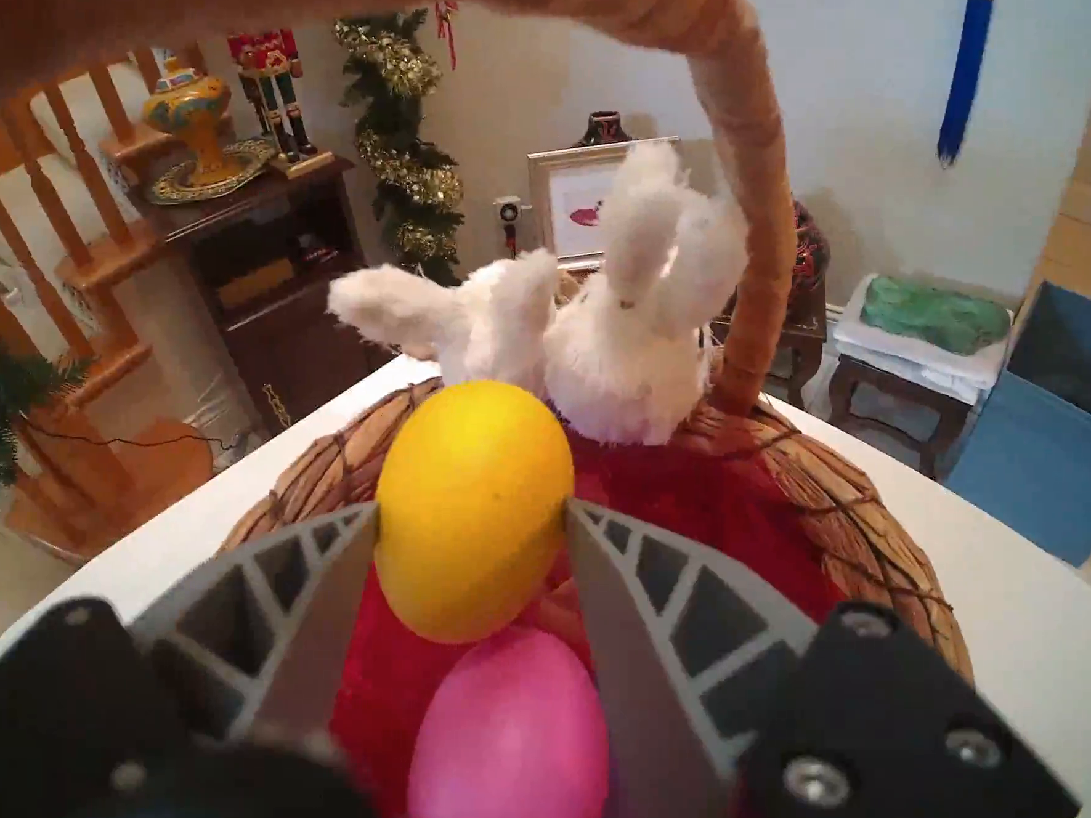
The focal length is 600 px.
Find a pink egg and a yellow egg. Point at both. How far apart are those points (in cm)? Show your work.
Pink egg: pixel (507, 766), depth: about 10.6 cm
Yellow egg: pixel (473, 512), depth: about 11.4 cm
Difference across the image: about 4.8 cm
Depth difference = 11.4 - 10.6 = 0.8 cm
Straight-line distance = sqrt(difference across the image^2 + depth difference^2) = sqrt(4.8^2 + 0.8^2) = 4.9 cm
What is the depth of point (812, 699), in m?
0.061
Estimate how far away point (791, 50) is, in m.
1.102
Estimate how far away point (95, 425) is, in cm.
118.8
